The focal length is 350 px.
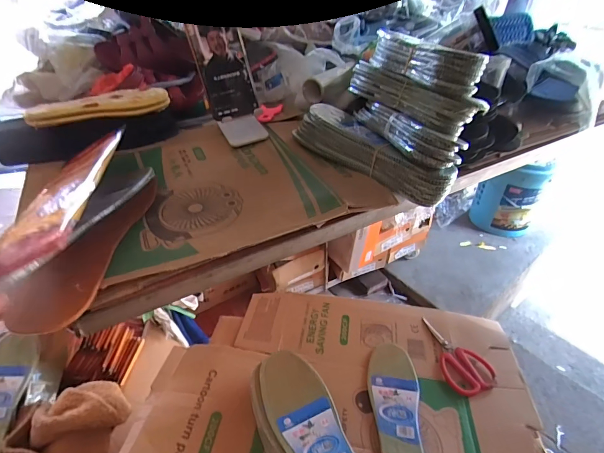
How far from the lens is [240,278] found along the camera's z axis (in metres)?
1.16

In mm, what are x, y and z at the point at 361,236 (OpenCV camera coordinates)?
(176, 30, 1040)

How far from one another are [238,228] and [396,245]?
36.43 inches

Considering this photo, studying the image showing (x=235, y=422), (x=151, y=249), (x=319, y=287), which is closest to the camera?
(x=151, y=249)

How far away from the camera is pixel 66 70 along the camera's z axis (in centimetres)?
61.5

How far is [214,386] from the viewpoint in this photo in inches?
20.63

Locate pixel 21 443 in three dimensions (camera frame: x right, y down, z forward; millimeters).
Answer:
(-461, 357, 583)

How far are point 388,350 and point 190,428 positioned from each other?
1.049ft

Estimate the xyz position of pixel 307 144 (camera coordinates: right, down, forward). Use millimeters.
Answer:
(9, -126, 546)

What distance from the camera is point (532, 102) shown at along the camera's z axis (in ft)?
2.24

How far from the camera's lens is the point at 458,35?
0.72 meters

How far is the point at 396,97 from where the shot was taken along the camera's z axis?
1.616ft

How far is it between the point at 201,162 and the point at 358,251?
2.134 ft

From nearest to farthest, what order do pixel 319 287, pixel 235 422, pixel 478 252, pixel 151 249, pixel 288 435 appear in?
pixel 151 249 → pixel 288 435 → pixel 235 422 → pixel 319 287 → pixel 478 252

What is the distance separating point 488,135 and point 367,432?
45.9cm

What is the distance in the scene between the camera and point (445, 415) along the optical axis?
503mm

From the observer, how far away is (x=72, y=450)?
577 millimetres

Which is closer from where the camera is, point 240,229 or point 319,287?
point 240,229

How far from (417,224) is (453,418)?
78.2 cm

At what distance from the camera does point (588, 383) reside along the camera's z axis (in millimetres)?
1288

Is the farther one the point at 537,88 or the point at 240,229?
the point at 537,88

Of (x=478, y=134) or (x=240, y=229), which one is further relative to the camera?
(x=478, y=134)

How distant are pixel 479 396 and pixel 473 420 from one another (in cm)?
3.9
